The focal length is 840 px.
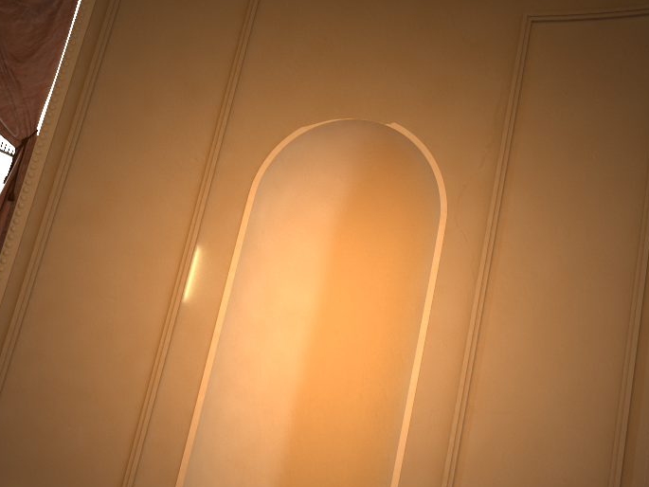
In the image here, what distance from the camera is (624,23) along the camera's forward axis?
159 inches

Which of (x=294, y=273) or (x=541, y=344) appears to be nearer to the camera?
(x=541, y=344)

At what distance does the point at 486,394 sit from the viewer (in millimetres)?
3584

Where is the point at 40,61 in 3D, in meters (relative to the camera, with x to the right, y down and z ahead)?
(-1.34, -0.86, 4.07)

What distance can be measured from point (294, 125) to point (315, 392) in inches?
52.6

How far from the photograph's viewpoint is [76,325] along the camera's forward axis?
12.4ft

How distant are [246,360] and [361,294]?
700 mm

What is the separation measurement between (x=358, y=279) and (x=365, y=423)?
77cm

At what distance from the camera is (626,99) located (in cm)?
387

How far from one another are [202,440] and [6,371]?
92cm

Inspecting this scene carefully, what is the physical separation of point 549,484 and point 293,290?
64.5 inches

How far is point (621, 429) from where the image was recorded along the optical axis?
3.29 m

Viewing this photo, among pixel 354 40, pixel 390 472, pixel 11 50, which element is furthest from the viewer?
pixel 354 40

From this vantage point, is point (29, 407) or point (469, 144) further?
point (469, 144)

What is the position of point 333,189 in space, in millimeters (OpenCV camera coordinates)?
(45, -284, 4479)

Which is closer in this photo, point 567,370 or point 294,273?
point 567,370

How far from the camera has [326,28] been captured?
14.4 feet

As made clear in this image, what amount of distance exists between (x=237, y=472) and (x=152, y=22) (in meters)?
2.26

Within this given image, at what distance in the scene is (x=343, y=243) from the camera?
14.7 feet

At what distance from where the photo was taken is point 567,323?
3576 millimetres

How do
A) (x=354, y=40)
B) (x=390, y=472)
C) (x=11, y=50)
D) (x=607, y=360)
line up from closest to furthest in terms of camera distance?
(x=607, y=360), (x=390, y=472), (x=11, y=50), (x=354, y=40)

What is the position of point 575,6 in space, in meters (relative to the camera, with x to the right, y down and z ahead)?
(1.20, -1.13, 4.17)

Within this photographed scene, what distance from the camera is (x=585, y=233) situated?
371 centimetres
